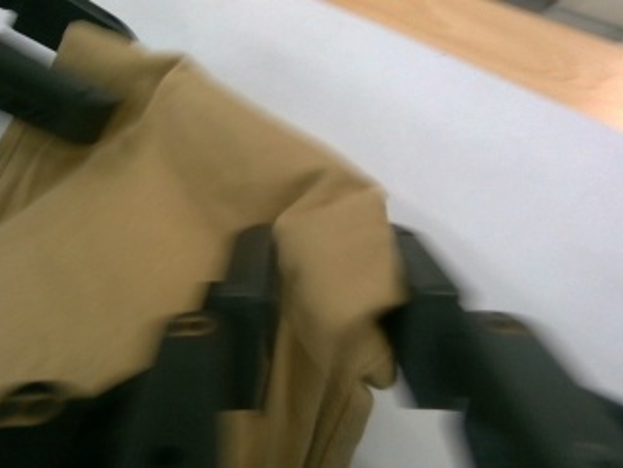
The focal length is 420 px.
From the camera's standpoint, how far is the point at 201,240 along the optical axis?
0.129m

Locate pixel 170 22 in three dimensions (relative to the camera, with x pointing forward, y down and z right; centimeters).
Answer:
(26.2, -13.4, -9.0)

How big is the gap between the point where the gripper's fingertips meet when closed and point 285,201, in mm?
18

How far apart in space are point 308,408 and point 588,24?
5.391ft

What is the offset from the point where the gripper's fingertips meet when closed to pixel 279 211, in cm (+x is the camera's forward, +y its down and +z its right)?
(0.5, -1.3, -1.0)

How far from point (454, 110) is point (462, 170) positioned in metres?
0.040

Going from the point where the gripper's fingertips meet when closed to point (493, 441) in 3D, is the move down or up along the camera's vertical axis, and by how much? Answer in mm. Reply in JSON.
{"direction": "down", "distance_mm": 22}

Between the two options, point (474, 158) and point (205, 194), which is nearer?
point (205, 194)

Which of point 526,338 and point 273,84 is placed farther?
point 273,84

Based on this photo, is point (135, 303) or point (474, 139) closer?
point (135, 303)

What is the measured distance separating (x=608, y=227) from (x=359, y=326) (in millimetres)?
150

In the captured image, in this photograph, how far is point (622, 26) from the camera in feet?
4.306

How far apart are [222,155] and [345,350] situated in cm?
7.4

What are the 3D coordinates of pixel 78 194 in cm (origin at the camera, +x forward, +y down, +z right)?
(14.9, -1.5, -8.5)

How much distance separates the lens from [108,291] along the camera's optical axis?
0.122 m

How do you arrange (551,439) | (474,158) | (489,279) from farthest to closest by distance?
(474,158), (489,279), (551,439)

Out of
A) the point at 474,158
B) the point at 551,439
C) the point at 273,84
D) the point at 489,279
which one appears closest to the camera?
the point at 551,439

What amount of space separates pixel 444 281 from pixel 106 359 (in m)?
0.087

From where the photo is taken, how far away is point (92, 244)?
13.4cm

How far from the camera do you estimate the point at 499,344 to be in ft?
0.218

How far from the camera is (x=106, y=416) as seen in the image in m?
0.056

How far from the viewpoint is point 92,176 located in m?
0.151

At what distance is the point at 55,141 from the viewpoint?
0.505 ft

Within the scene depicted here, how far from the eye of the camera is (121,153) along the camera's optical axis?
15.1 cm

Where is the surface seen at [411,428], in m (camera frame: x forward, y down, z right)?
(0.140, 0.063, 0.032)

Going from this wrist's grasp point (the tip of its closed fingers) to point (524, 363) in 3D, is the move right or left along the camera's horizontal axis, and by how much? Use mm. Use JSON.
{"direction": "right", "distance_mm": 30}
